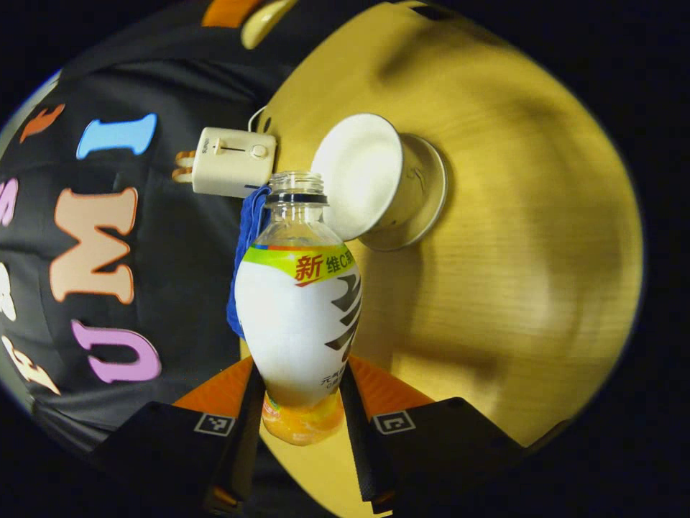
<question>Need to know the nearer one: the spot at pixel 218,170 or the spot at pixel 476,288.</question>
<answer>Closer: the spot at pixel 476,288</answer>
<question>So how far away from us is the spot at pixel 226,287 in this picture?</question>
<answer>Roughly 61.4 cm from the viewpoint.</answer>
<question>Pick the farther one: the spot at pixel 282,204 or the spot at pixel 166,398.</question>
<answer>The spot at pixel 166,398, it's more distant.</answer>
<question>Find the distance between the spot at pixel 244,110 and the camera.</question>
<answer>Close to 59.9 cm.</answer>
